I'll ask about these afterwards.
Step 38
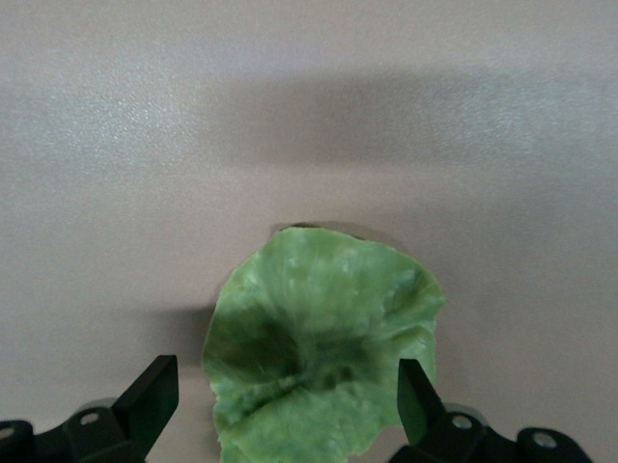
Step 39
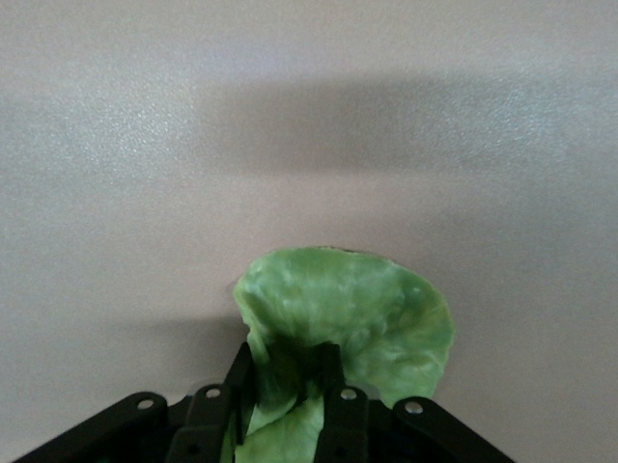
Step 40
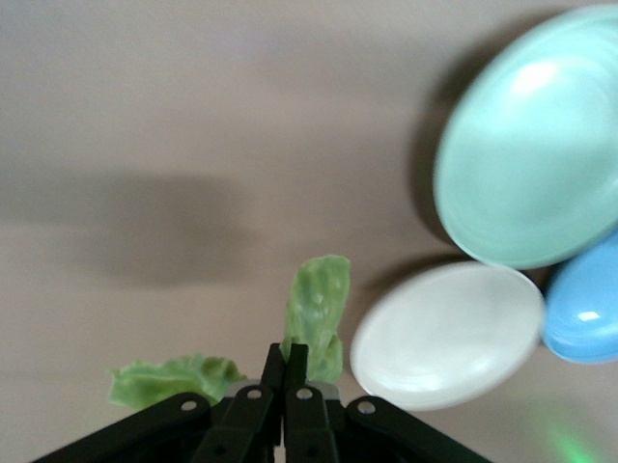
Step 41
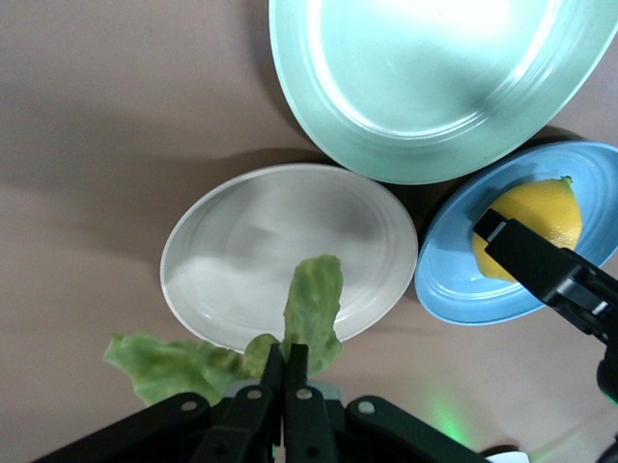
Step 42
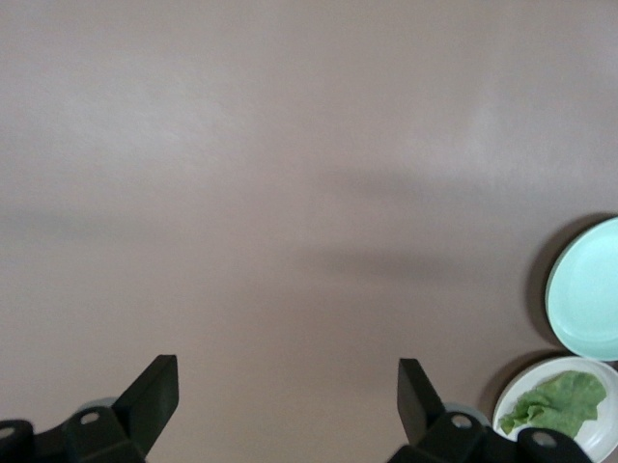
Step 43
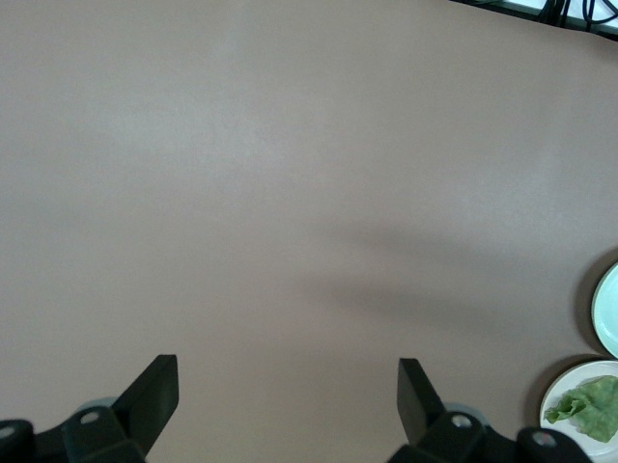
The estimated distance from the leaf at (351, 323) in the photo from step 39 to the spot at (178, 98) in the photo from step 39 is 4.0 inches.
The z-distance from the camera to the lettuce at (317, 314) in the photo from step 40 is 6.3 inches.
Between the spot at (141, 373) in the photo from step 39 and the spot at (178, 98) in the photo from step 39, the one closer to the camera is the spot at (178, 98) in the photo from step 39.
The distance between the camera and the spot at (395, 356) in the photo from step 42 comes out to 19.7 inches.
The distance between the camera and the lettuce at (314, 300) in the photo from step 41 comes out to 6.5 inches.
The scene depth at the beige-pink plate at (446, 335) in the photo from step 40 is 15.2 inches.
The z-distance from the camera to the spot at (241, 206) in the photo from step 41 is 10.2 inches.
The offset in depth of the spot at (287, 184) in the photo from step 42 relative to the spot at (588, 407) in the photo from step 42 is -3.4 inches.
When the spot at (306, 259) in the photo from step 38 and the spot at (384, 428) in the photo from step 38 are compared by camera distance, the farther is the spot at (384, 428) in the photo from step 38.
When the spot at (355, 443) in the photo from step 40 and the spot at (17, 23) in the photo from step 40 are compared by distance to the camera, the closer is the spot at (355, 443) in the photo from step 40.
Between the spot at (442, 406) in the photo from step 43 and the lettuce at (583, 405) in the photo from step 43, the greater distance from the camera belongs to the lettuce at (583, 405) in the photo from step 43.
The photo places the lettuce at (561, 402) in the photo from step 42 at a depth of 20.4 inches.
